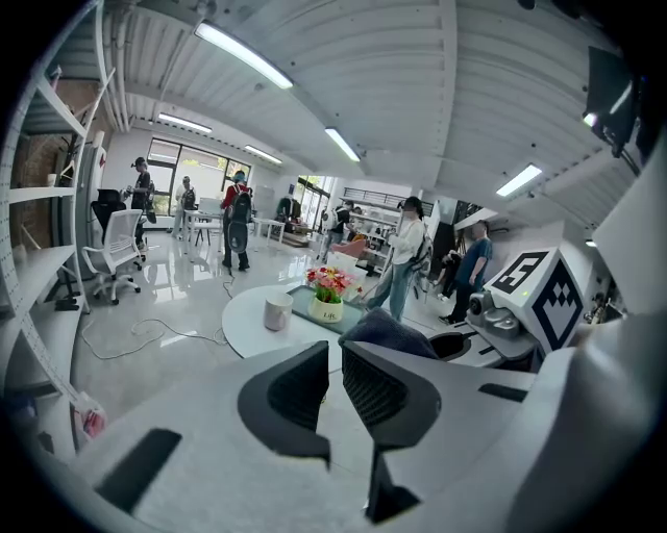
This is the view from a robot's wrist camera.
**Question:** the mug seen at (276, 311) further than 0.7 m from cam
[A] Yes [B] No
**Answer:** [B]

**Question:** Which object lies further away from the lens, the surface at (266, 243) or the surface at (293, 124)?
[A] the surface at (293, 124) [B] the surface at (266, 243)
**Answer:** [B]

**Question:** Find the depth of the surface at (386, 178).
[A] 8.1 m [B] 17.4 m [C] 3.7 m [D] 1.7 m
**Answer:** [C]

